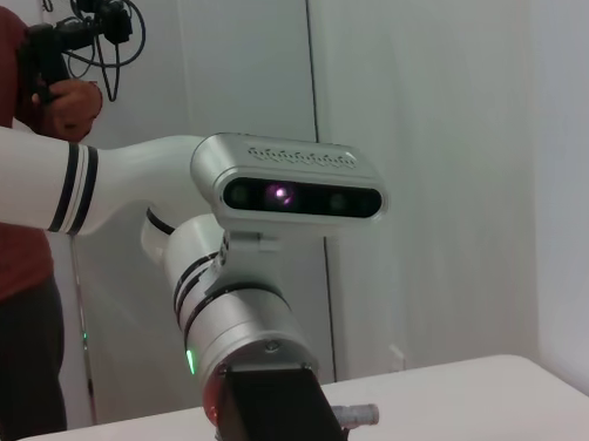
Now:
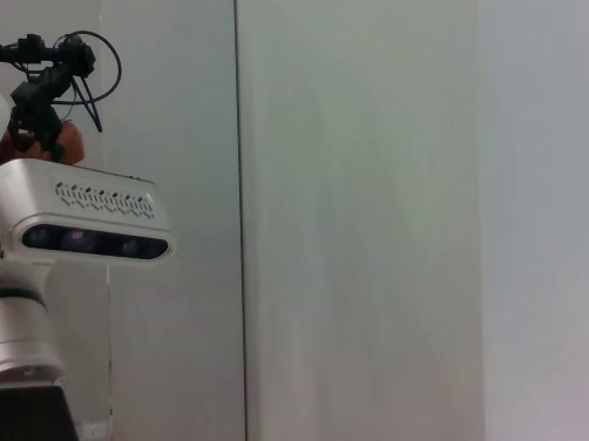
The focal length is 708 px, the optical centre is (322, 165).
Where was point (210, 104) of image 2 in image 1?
[282, 31]
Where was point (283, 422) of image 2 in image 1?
[363, 322]
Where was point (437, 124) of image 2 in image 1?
[497, 53]
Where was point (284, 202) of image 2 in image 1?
[356, 124]
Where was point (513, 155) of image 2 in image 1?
[560, 95]
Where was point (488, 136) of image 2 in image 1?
[538, 76]
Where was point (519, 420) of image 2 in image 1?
[565, 328]
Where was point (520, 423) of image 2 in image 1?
[566, 331]
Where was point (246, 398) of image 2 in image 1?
[329, 300]
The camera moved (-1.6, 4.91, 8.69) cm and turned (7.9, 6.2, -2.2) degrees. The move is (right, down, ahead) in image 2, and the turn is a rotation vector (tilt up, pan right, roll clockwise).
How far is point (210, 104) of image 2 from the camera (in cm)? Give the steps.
Match in image 1: (282, 31)
Lens distortion: small
Corrected for the turn = (282, 31) rotated by (-7.9, -6.2, 2.2) degrees = (209, 126)
Disparity in y = 126 - 104 = 22 px
Pixels from centre = 126 - 165 = -39 px
Depth = (focal length * move down - pixels from centre * move ahead) / disparity = (708 * 4.91 - (-39) * 8.69) / 22 = (3476.28 - (-338.91)) / 22 = 3815.19 / 22 = 173.4 cm
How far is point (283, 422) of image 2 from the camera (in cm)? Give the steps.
Match in image 1: (363, 322)
Lens distortion: small
Corrected for the turn = (363, 322) rotated by (-7.9, -6.2, 2.2) degrees = (278, 428)
Disparity in y = 428 - 422 = 6 px, too small to triangulate
Depth ~ 155.4 cm
